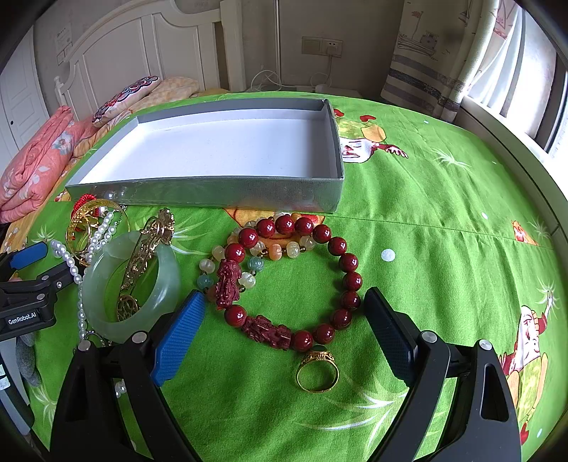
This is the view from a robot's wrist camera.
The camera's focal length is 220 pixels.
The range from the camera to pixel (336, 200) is 15 centimeters.
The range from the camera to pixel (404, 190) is 17 centimeters.
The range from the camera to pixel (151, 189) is 15 centimeters.
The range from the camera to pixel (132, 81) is 76 centimeters.
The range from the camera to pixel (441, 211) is 16 centimeters.
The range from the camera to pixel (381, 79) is 75 centimeters.
